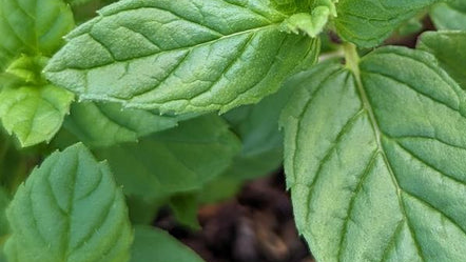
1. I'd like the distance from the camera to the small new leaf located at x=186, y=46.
roughly 8.1 inches
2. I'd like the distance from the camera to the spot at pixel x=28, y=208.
roughly 8.7 inches
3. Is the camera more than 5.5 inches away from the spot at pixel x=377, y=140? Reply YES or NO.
YES
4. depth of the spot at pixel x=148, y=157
roughly 9.8 inches
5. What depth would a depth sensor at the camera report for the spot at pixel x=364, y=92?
roughly 8.9 inches
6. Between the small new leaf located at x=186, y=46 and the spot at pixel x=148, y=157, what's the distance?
roughly 1.9 inches
